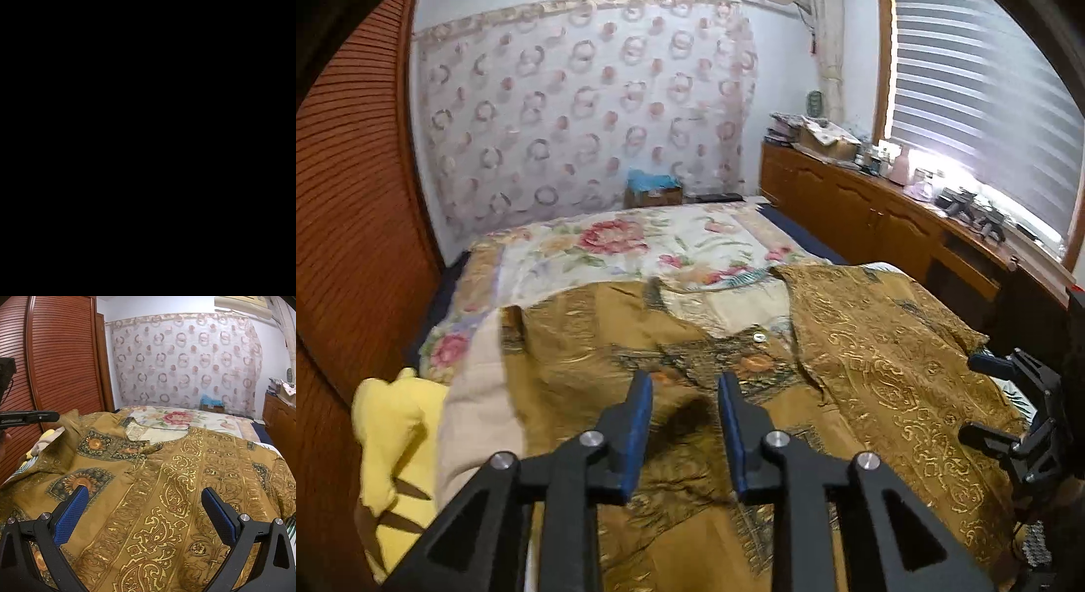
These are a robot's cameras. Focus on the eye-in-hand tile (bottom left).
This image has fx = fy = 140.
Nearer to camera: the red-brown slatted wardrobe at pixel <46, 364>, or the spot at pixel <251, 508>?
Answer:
the spot at pixel <251, 508>
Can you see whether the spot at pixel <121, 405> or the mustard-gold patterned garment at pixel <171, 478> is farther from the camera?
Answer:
the spot at pixel <121, 405>
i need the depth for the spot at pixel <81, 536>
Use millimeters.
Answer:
140 millimeters
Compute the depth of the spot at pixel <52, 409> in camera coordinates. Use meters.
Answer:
0.789 meters
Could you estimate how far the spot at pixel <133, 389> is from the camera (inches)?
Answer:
83.9 inches
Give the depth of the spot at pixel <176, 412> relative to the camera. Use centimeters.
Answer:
133.1 centimeters
